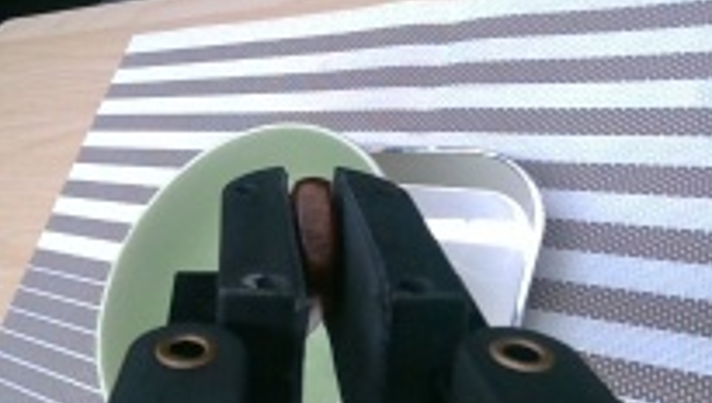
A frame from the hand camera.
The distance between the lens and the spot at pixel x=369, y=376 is 3.2 in.
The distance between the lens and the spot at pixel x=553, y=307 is 10.5 in.
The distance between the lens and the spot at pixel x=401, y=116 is 13.2 in.
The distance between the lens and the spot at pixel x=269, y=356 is 3.0 in.
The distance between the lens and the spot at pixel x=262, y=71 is 15.5 in.
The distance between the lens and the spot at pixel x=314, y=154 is 10.6 in.
